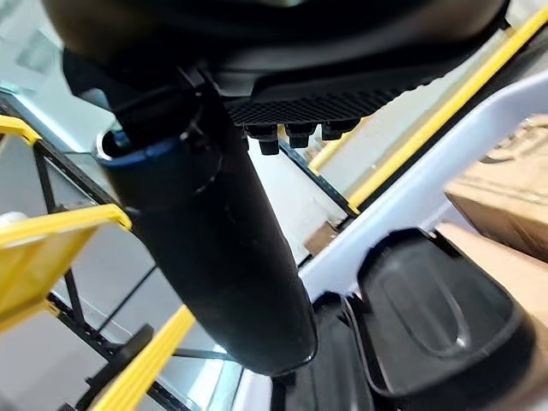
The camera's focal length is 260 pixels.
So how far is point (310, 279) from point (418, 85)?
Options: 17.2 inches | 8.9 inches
17.2 inches
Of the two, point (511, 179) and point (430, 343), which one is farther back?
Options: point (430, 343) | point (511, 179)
point (511, 179)
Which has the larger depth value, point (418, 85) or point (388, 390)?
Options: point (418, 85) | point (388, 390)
point (388, 390)
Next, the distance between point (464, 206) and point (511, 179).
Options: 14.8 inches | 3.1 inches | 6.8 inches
3.1 inches
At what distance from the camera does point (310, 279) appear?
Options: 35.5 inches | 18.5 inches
18.5 inches
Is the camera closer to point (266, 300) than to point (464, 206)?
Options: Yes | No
Yes
